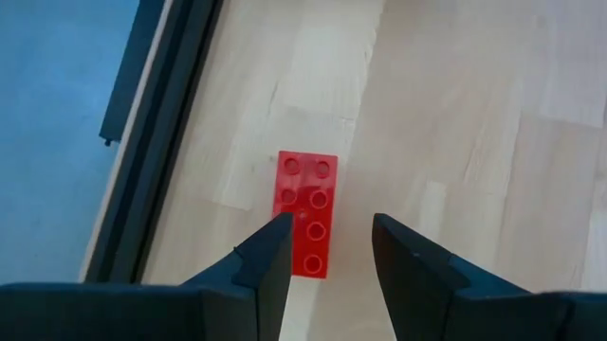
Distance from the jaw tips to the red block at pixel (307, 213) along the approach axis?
4.5 cm.
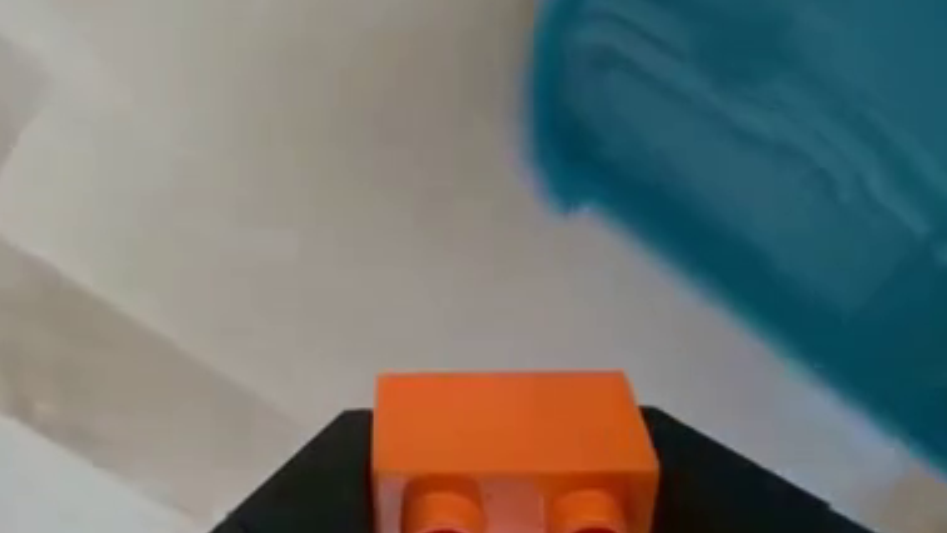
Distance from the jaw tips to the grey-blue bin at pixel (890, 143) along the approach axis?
13.2 cm.
